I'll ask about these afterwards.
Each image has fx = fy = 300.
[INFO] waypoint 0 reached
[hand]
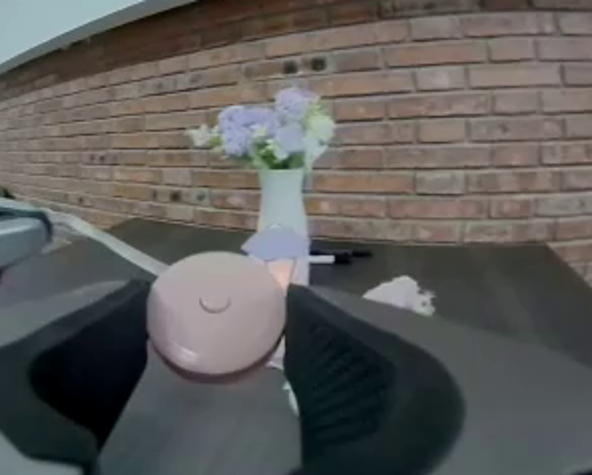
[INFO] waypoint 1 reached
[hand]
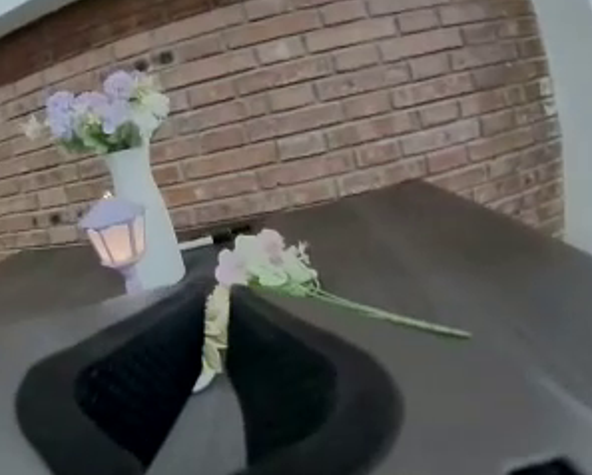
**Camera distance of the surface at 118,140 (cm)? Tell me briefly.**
That's 35.9 cm.

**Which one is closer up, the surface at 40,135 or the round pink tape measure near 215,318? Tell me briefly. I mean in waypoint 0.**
The round pink tape measure near 215,318, I think.

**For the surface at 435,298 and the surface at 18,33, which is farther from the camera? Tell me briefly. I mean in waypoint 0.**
The surface at 18,33 is deeper.

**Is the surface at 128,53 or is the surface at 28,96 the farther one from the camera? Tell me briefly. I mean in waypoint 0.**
That's the surface at 28,96.

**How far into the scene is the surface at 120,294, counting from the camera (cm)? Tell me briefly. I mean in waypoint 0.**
About 9.5 cm from the camera.

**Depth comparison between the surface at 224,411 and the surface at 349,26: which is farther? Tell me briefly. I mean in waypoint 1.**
Probably the surface at 349,26.

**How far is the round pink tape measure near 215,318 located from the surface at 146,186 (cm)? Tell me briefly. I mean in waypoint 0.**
The distance is about 93.6 cm.

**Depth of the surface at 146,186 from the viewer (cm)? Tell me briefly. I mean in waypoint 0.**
Close to 90.7 cm.

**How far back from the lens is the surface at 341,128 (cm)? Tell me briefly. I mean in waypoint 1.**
Looks like 69.0 cm.

